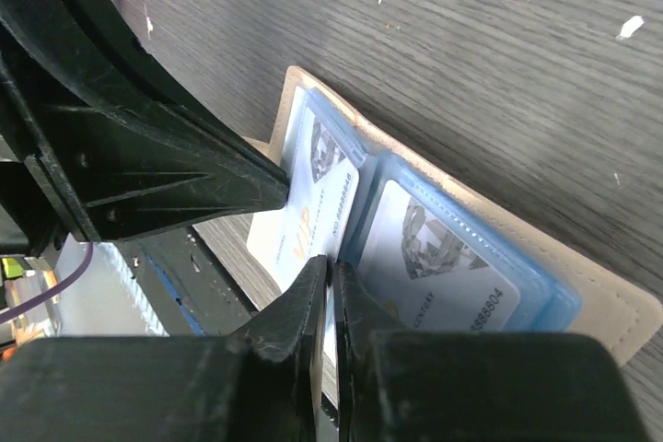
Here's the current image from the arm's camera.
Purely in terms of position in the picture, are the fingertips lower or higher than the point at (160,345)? Higher
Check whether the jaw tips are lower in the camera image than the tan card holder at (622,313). No
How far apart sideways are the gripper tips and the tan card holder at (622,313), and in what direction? Right: 3.1 inches
